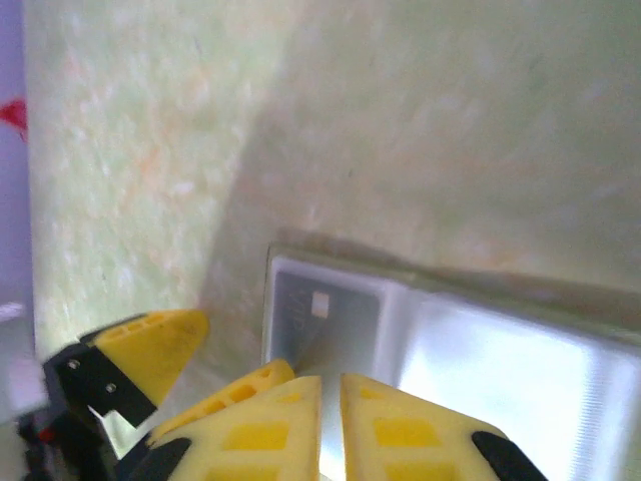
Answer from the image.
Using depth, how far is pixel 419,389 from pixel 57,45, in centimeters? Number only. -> 42.5
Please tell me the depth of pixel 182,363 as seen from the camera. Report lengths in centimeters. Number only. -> 24.4
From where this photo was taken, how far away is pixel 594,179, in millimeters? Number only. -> 122
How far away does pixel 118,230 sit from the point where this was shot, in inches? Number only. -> 12.5
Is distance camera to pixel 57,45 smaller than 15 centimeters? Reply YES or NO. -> NO
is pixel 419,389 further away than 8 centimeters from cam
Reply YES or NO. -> YES
